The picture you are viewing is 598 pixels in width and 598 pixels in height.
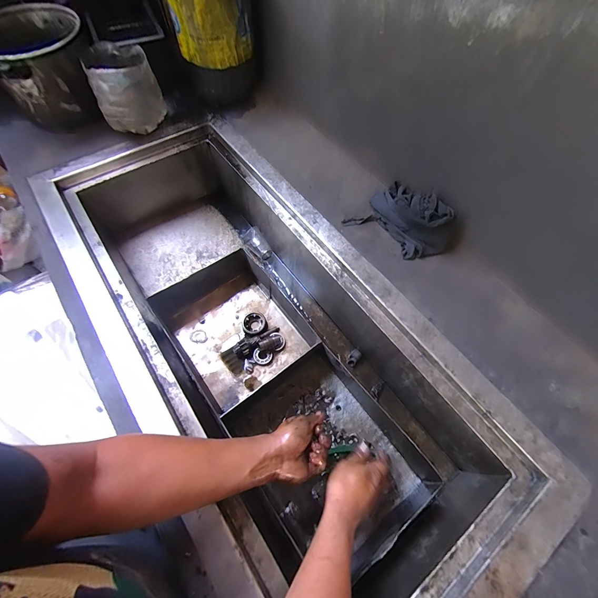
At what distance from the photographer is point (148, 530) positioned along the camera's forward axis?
1.706 ft

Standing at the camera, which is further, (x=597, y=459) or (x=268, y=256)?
(x=268, y=256)

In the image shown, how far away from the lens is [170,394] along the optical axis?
534 mm

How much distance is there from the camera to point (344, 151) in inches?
30.94

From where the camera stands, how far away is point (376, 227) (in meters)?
0.684

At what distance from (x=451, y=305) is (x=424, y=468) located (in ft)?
1.117

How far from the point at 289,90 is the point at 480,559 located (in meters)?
1.088

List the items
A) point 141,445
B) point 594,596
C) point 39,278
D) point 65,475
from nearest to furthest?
point 65,475 → point 141,445 → point 594,596 → point 39,278

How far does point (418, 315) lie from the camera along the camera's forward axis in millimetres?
592

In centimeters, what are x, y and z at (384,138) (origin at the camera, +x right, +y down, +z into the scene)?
(19.9, -37.5, 68.8)

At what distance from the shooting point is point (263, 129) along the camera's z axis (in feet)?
2.734

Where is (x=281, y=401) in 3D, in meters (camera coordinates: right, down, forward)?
(-0.041, 0.239, 0.683)

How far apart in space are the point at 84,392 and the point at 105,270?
0.817m

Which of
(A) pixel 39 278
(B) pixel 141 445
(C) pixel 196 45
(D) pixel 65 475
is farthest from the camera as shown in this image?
(A) pixel 39 278

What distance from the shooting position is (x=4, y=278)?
3.825 ft

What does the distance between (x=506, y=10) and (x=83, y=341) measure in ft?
2.728

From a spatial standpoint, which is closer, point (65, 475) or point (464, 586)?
point (65, 475)

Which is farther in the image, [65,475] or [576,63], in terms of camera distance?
[576,63]

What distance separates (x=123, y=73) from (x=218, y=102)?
0.254m

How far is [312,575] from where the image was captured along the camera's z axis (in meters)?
0.376

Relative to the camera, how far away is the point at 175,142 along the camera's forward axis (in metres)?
0.850

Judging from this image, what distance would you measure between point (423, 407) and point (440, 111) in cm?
58.8

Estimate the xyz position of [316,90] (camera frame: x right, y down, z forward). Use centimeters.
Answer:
(4.5, -55.1, 77.7)
